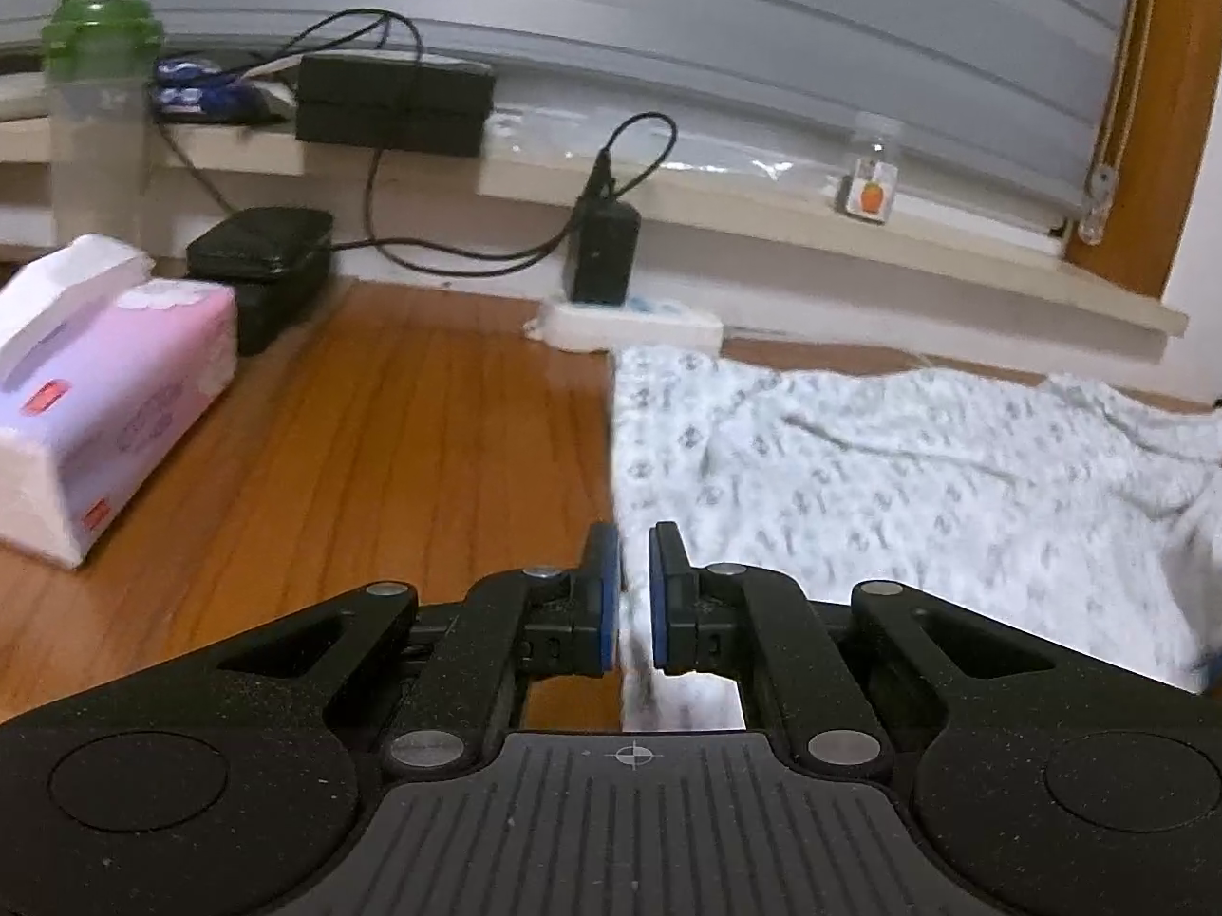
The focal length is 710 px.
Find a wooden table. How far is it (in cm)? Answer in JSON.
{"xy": [392, 440], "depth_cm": 33.9}
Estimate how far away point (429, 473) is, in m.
0.32
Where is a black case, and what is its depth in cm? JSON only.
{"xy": [264, 265], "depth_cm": 38.2}
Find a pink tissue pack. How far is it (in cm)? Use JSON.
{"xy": [69, 402], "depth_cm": 20.0}
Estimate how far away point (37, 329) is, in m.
0.20
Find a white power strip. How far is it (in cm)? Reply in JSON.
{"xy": [629, 322], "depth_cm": 48.6}
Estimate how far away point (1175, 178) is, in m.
0.59
